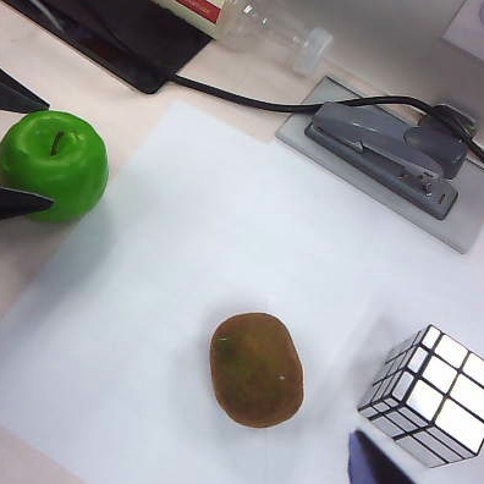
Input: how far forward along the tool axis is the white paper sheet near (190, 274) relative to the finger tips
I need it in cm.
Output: 27.8
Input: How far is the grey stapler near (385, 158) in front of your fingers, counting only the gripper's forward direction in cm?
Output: 37.0
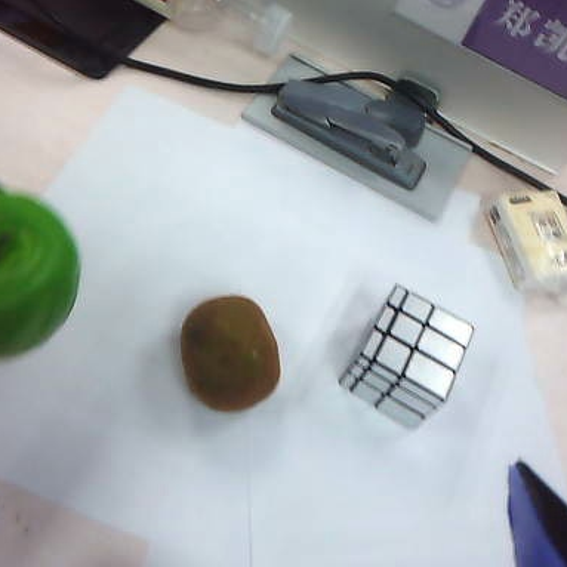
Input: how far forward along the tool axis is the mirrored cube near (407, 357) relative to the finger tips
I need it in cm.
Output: 24.2
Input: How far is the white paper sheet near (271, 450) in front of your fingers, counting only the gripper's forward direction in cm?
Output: 21.8
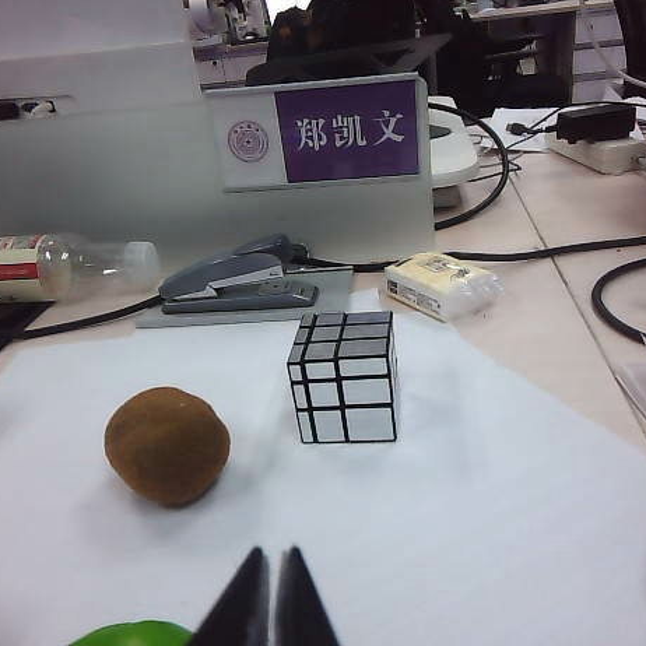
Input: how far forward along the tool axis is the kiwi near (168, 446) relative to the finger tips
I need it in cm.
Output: 17.9
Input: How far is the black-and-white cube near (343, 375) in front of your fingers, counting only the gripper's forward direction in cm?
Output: 22.0
